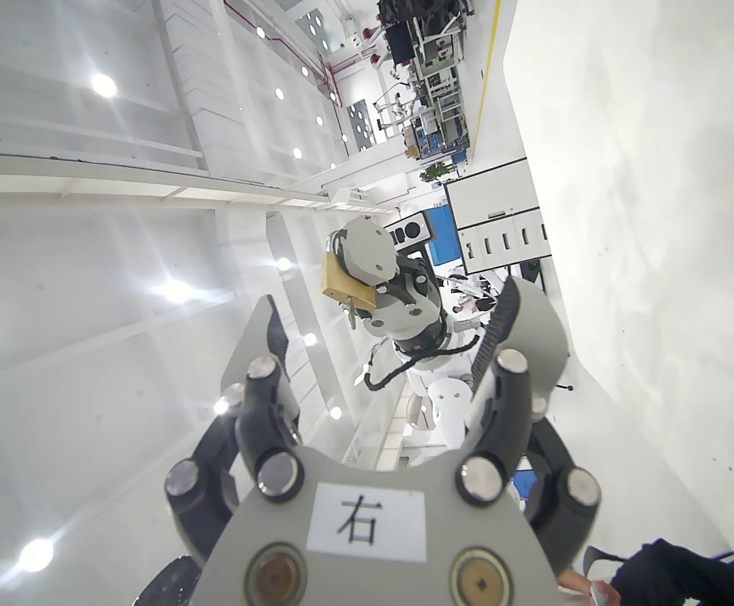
(1) Tell me how far it is between the brass lock located at column 344, row 280 and the spot at pixel column 515, row 234. (Unit: m) Answer in a sentence.
Solution: The distance from the brass lock located at column 344, row 280 to the spot at pixel column 515, row 234 is 2.03 m.
(2) How far from the camera would you say the brass lock located at column 344, row 280 is? (Unit: m) Answer in a sentence.
Solution: The estimated depth of the brass lock located at column 344, row 280 from the camera is 0.20 m.
(3) If I'm looking through this camera, how far away is the spot at pixel column 168, row 298? (Unit: m) Answer in a sentence.
Solution: The spot at pixel column 168, row 298 lies at roughly 2.85 m from the camera.
(4) Give me the range from the camera to the spot at pixel column 596, row 220. (Unit: m) Answer in a sentence.
Solution: From the viewpoint of this photo, the spot at pixel column 596, row 220 is 0.33 m away.
(5) In this image, is the spot at pixel column 515, row 234 over 4.3 m away from the camera? Answer yes or no.
Solution: No
(6) Is the spot at pixel column 248, row 249 set back farther from the camera than the spot at pixel column 184, row 371? Answer yes or no.
Solution: Yes
(7) how far away is the spot at pixel column 145, row 151 from the camera in this shot
(Unit: m) Answer in a sentence.
Solution: Relative to the camera, the spot at pixel column 145, row 151 sits at a depth of 2.85 m.
(8) What is the distance between the camera and the spot at pixel column 139, row 319? (Unit: m) Answer in a sentence.
Solution: The distance from the camera to the spot at pixel column 139, row 319 comes out to 2.59 m.
